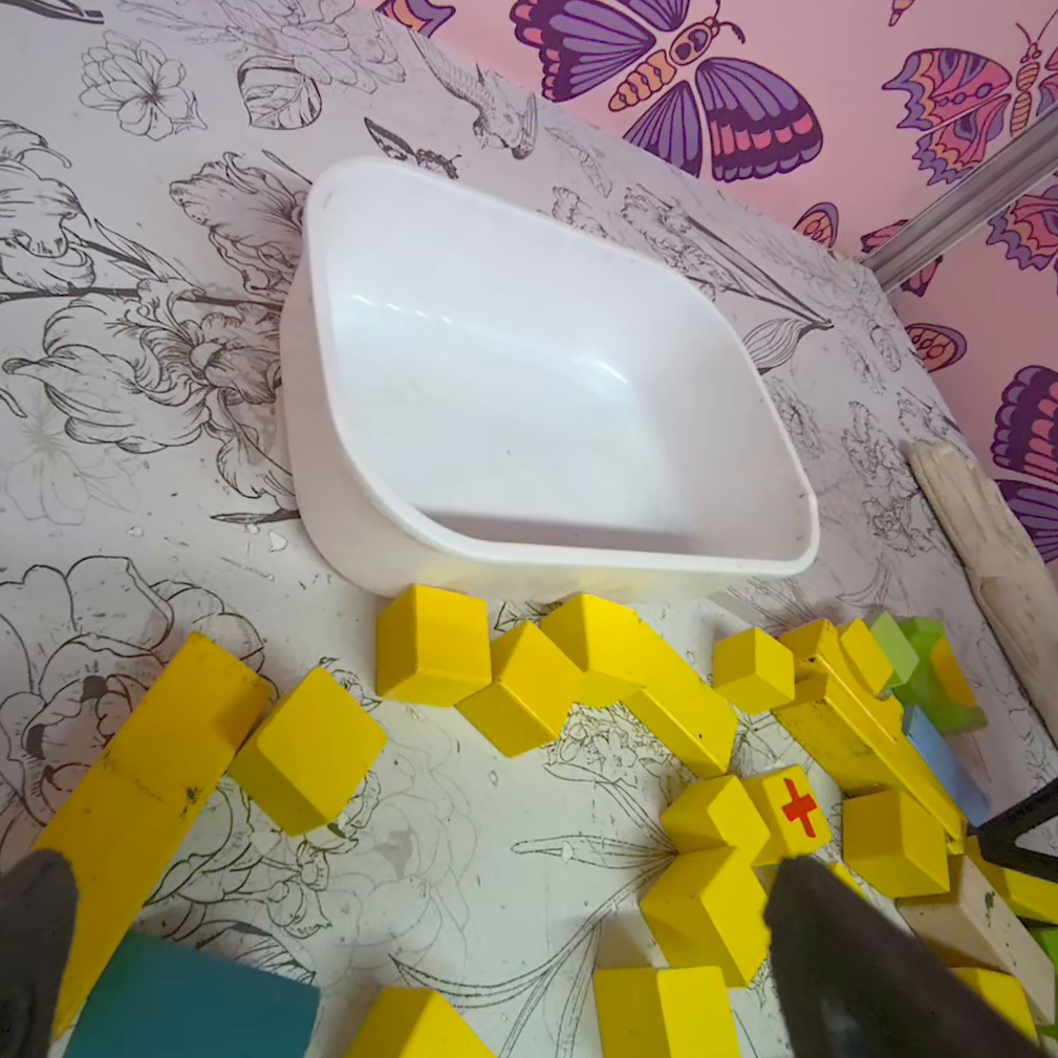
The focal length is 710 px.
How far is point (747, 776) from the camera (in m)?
0.318
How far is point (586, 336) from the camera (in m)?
0.385
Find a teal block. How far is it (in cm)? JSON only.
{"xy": [190, 1042], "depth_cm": 15.9}
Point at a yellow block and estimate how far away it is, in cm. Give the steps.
Pixel: (141, 793)
Endpoints: (67, 799), (170, 861)
Apparent span = sqrt((170 - 67)^2 + (861 - 799)^2) = 120 px
Actual span ≈ 3.0 cm
Depth = focal length * actual span / apparent span = 710 * 3.0 / 120 = 17.8 cm
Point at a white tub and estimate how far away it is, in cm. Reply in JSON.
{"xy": [533, 426], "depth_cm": 35.1}
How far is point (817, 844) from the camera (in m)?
0.278
